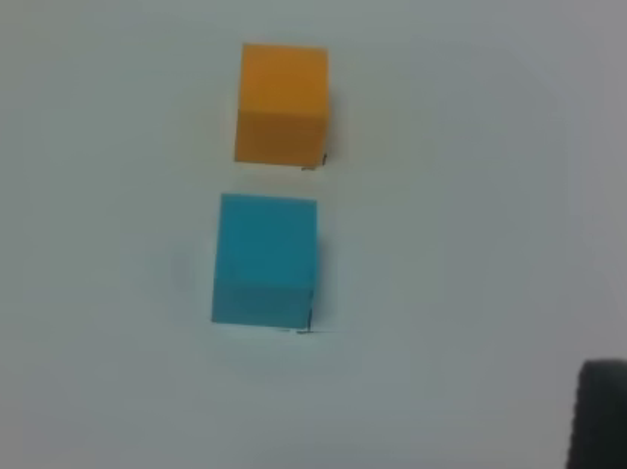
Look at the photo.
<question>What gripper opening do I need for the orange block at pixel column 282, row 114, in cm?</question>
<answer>3.9 cm</answer>
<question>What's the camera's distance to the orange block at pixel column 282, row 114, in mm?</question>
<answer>409 mm</answer>
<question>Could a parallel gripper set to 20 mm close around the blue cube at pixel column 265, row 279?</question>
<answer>nope</answer>
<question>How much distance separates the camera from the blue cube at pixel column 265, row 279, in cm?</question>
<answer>36.3 cm</answer>
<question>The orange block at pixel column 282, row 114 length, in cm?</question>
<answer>5.5 cm</answer>
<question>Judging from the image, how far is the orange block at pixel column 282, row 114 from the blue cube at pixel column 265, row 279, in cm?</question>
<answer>8.3 cm</answer>
